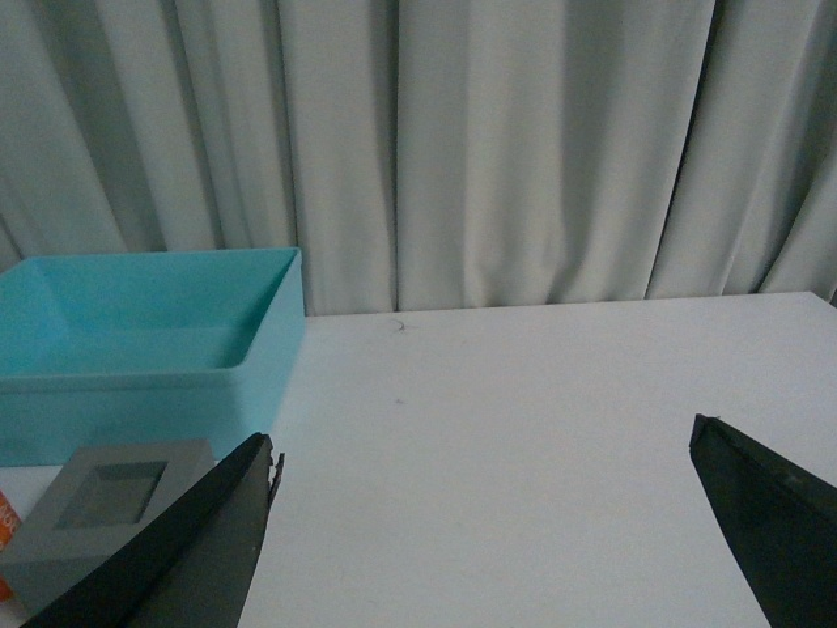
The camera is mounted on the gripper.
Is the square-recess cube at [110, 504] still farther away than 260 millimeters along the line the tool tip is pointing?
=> no
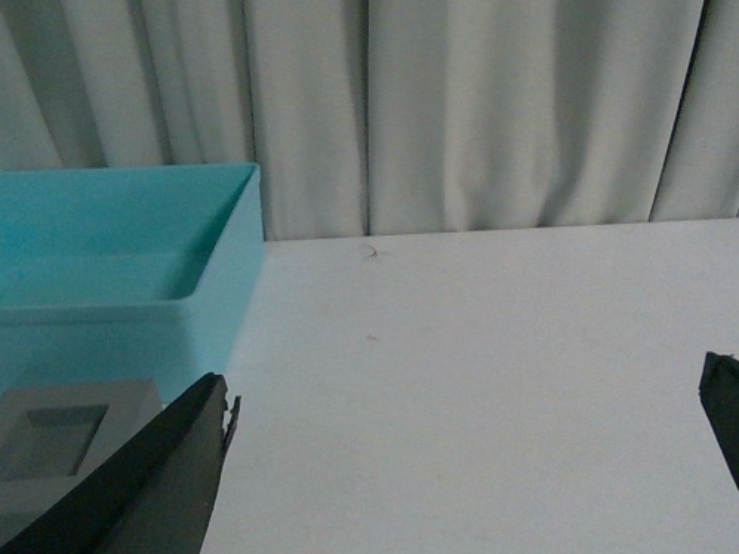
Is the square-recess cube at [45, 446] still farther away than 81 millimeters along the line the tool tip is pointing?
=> yes
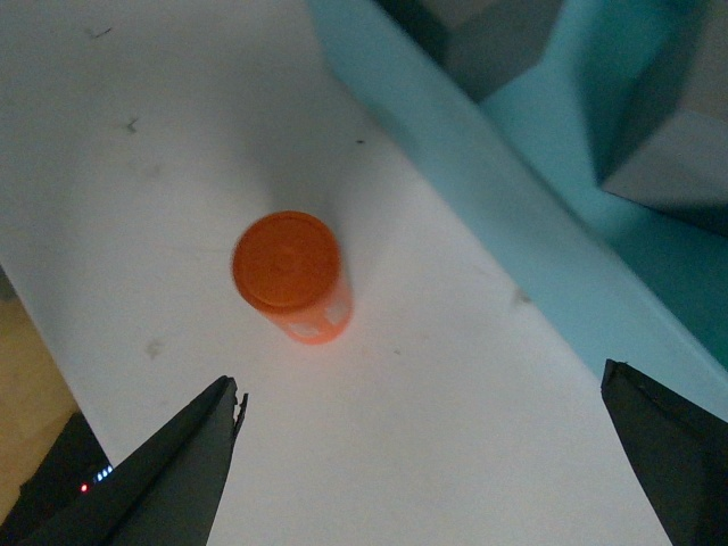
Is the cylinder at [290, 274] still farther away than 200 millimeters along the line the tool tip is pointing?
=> no
